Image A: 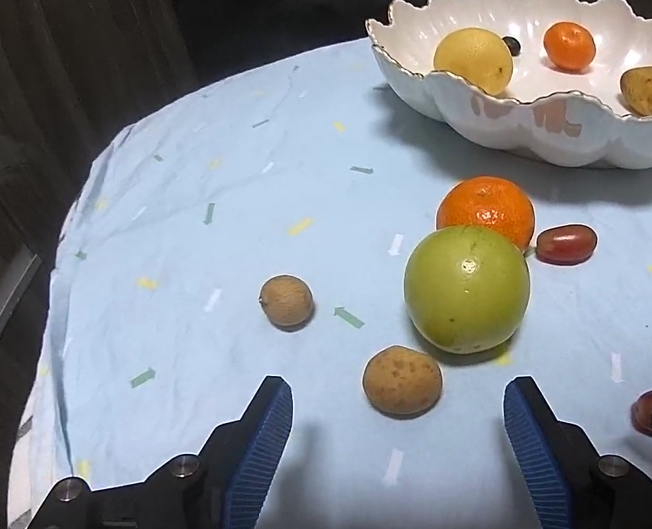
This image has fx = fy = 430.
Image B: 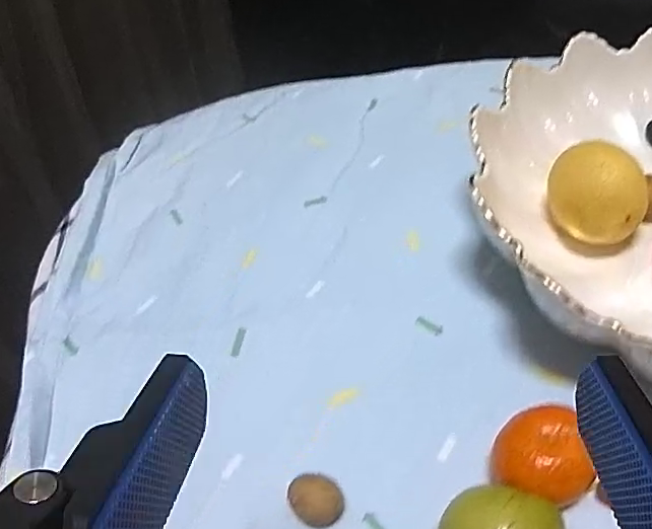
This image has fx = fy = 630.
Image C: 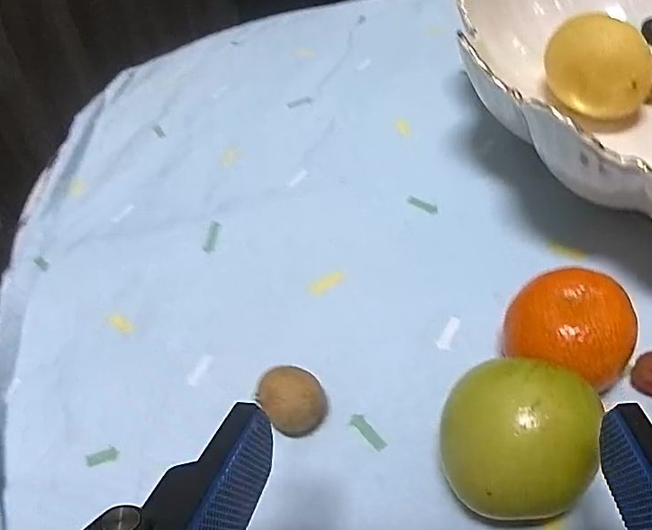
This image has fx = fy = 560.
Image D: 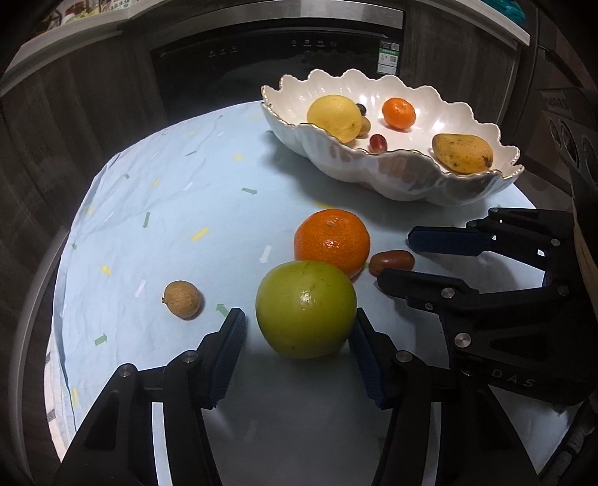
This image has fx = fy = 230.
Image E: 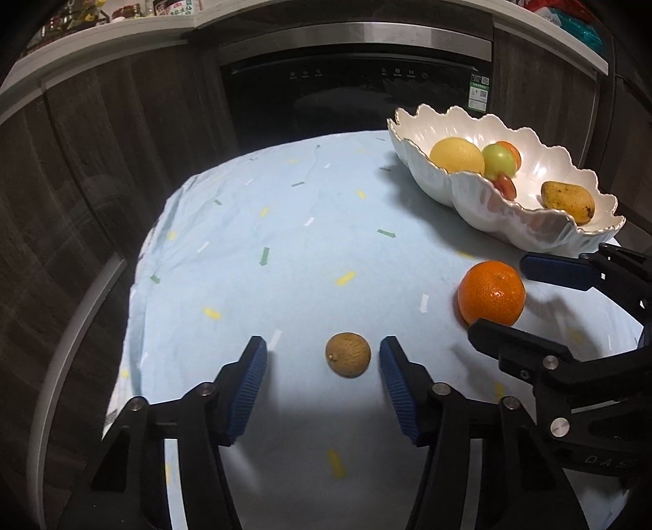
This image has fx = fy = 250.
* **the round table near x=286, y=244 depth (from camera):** 19.4cm.
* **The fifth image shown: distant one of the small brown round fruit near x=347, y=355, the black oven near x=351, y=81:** The black oven.
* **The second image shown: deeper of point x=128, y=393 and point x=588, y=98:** Point x=588, y=98.
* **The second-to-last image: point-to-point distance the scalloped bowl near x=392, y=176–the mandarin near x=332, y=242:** 5.8cm.
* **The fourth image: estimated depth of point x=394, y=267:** 13.5cm.
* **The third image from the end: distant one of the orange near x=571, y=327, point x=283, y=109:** Point x=283, y=109.
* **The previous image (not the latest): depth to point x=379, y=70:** 35.8cm.
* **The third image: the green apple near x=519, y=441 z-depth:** 12.8cm.
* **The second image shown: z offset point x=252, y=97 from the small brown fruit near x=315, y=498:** 25.0cm.
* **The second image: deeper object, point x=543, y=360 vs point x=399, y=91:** Point x=399, y=91.
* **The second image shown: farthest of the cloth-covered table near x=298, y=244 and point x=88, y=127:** Point x=88, y=127.
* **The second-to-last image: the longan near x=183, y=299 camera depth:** 11.8cm.
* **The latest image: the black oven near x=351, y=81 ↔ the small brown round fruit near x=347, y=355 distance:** 52.2cm.
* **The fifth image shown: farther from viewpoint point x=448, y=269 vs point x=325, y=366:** Point x=448, y=269.
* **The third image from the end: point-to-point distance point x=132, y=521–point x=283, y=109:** 27.8cm.
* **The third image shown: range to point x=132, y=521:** 7.8cm.
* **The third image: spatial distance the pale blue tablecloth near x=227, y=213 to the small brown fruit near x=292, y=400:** 11.9cm.
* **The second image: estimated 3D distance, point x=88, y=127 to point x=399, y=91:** 33.3cm.
